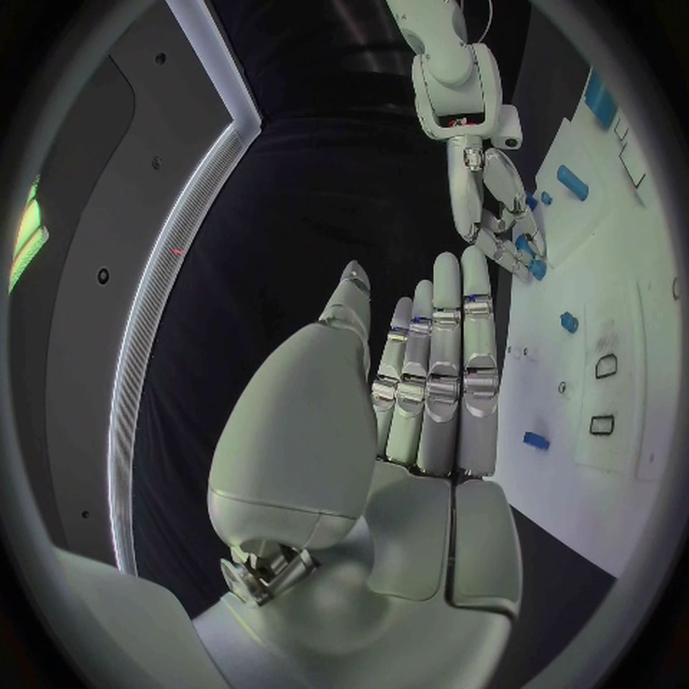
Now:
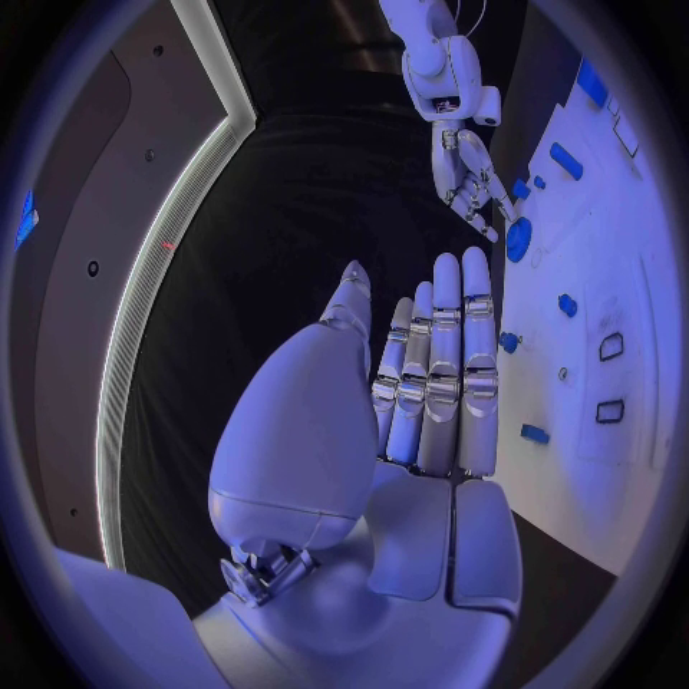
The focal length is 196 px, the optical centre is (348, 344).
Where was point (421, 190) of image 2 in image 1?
[428, 194]
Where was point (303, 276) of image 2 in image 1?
[313, 282]
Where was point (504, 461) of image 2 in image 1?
[504, 464]
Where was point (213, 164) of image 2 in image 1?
[219, 169]
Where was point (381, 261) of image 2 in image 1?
[390, 267]
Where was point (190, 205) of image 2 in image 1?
[197, 211]
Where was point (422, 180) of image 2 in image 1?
[429, 183]
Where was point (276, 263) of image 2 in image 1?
[286, 269]
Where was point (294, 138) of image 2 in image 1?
[301, 142]
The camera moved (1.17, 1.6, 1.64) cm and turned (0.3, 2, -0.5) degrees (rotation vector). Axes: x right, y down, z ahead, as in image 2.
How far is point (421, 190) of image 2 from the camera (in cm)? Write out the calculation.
In image 1: (428, 194)
Lens distortion: too large to triangulate
Depth by eye ≈ 65.8 cm
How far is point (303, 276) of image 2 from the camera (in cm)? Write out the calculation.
In image 1: (313, 282)
Lens distortion: too large to triangulate
Depth by eye ≈ 65.4 cm
